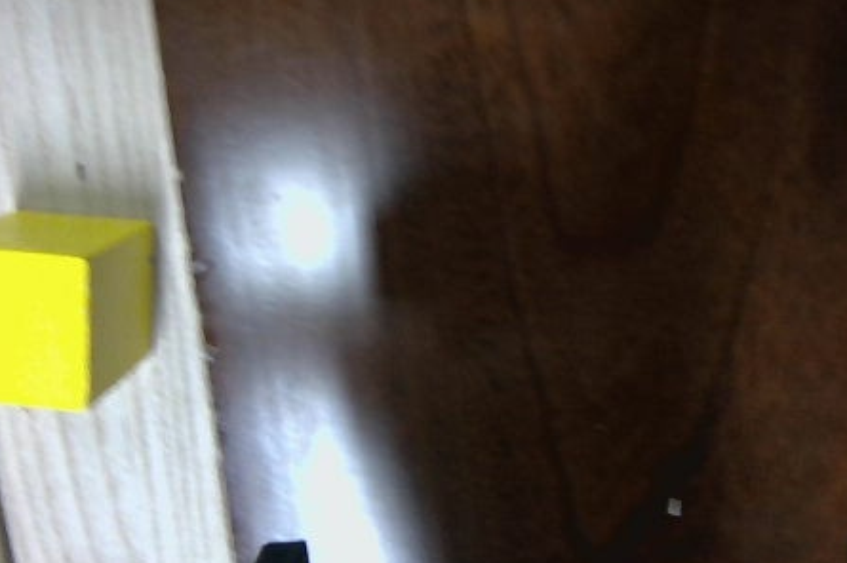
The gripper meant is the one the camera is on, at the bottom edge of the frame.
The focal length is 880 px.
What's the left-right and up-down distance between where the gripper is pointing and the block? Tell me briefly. I'd say 154mm to the left and 29mm up.
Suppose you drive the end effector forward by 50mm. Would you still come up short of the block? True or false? True
